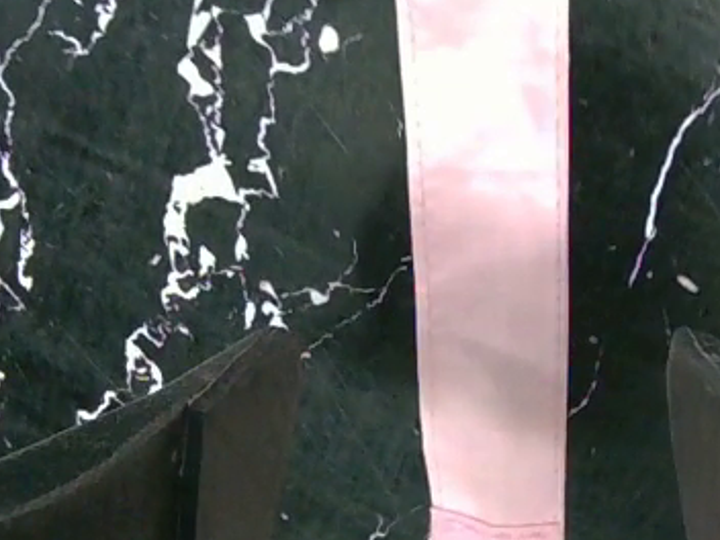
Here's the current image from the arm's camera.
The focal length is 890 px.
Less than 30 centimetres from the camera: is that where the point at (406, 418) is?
Yes.

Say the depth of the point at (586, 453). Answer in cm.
Close to 17.8 centimetres.

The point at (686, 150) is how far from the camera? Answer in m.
Around 0.149 metres.

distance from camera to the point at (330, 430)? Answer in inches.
That's 7.7 inches.

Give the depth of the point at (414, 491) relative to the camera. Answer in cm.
Maybe 19.6 centimetres.

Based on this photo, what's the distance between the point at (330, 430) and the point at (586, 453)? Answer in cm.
About 5.5 centimetres.

